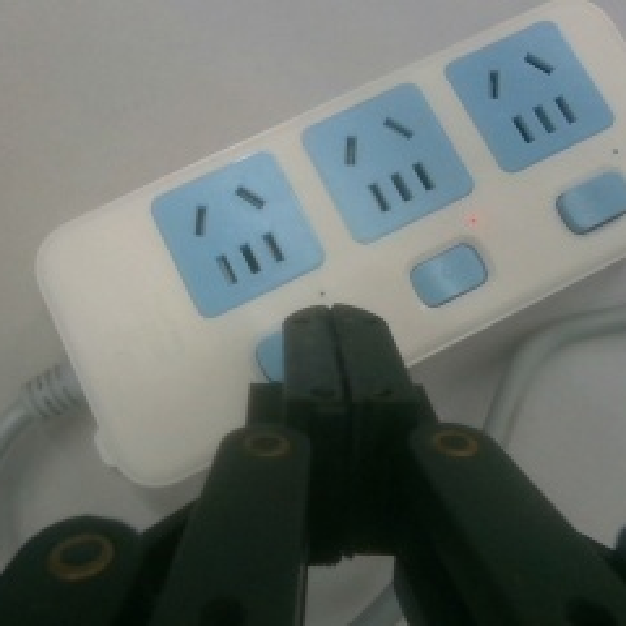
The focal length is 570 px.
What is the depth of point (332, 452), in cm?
7.8
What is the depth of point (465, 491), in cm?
6.2
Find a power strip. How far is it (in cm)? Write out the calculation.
Position in the image: (442, 196)
Endpoints: (305, 113), (426, 356)
Apparent size = √((426 − 305)² + (356 − 113)²) = 271 px
Real size ≈ 6.9 cm
Distance from the camera = focal length × real size ÷ apparent size = 570 × 6.9 ÷ 271 = 14.5 cm
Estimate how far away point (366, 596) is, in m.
0.155
